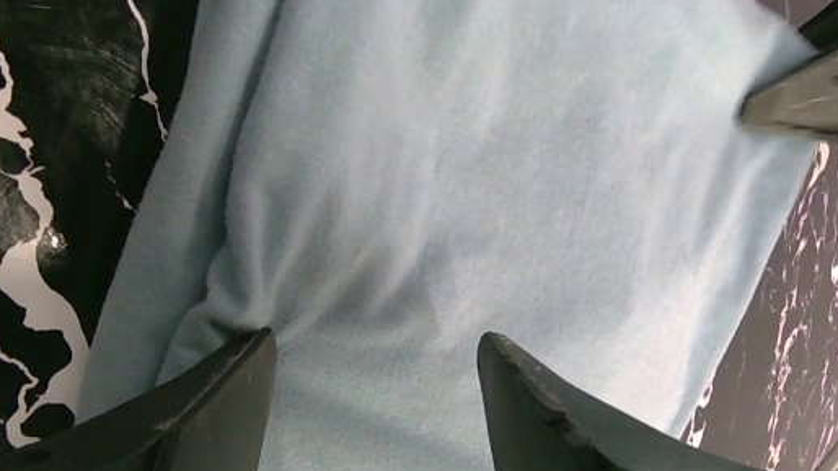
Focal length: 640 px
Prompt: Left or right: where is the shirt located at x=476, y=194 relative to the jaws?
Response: The answer is right.

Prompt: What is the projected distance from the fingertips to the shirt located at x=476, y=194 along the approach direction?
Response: The shirt located at x=476, y=194: 1.8 inches.

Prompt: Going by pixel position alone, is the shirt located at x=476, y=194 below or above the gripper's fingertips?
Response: The shirt located at x=476, y=194 appears above the gripper's fingertips in the image.

